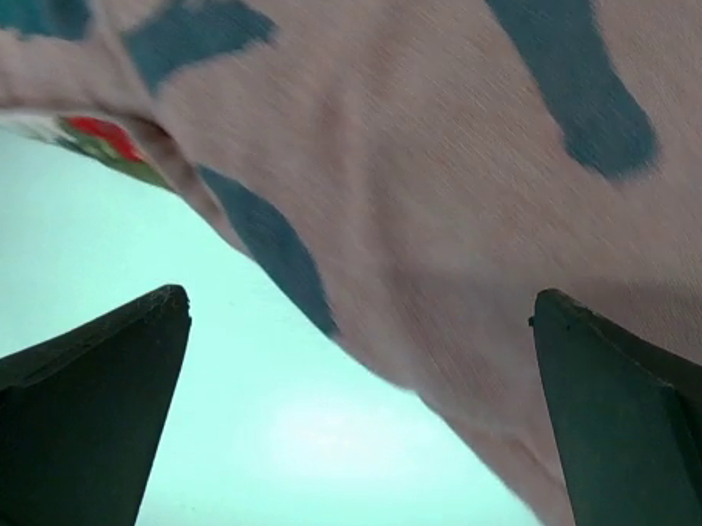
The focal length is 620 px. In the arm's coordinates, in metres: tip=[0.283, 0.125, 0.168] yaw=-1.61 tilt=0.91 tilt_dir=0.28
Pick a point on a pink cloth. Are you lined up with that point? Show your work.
Pink cloth: pixel (492, 90)
Spot straight below the gripper: (434, 275)
Error right in the image ≈ 0.021 m
Error up in the image ≈ 0.062 m
Image right, in the arm's axes = (cos(yaw), sin(yaw)) = (cos(-1.61), sin(-1.61)) = (-0.039, -0.999)
Image up, in the arm's axes = (-sin(yaw), cos(yaw)) = (0.999, -0.039)
Move = error right · image right + error up · image up = 0.021 · (-0.039, -0.999) + 0.062 · (0.999, -0.039) = (0.061, -0.023) m
Goal = tip + move = (0.283, 0.125) + (0.061, -0.023) = (0.344, 0.102) m
Length of the move = √(0.061² + (-0.023)²) = 0.065 m
Lined up (within 0.02 m)? 0.065 ≥ 0.02, so no
